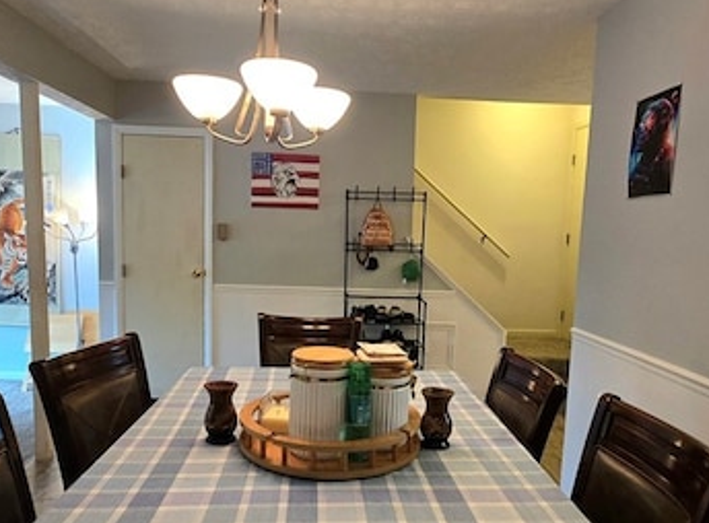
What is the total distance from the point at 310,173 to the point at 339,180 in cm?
22

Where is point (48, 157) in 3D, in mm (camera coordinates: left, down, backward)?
(2538, -846, -4246)

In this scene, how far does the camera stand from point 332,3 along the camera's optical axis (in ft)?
7.84

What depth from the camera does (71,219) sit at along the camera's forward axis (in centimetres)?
432

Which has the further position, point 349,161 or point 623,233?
point 349,161

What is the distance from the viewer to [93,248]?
438 cm

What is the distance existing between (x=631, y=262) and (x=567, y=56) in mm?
1460

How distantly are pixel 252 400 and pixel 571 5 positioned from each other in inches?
83.9

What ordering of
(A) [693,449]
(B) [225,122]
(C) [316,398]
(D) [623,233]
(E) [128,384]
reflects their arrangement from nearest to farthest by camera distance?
1. (A) [693,449]
2. (C) [316,398]
3. (E) [128,384]
4. (D) [623,233]
5. (B) [225,122]

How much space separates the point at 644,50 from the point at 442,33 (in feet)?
3.14

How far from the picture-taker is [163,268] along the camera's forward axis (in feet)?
12.9

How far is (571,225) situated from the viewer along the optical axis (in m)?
5.41

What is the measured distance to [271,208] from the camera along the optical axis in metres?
3.97

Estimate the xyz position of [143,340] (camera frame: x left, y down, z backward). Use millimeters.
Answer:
(1626, 614, -3900)

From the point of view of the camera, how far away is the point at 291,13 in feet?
8.22

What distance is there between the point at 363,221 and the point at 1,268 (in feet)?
10.0

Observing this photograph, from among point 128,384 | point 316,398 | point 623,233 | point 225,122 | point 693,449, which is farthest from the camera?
point 225,122

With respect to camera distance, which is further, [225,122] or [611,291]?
[225,122]

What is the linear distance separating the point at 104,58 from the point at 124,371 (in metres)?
2.35

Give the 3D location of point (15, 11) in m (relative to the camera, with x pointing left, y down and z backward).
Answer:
(1.61, -1.18, -2.46)

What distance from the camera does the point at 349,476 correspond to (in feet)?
3.72

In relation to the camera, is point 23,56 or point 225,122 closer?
point 23,56

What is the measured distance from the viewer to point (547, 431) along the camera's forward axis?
1.50 meters
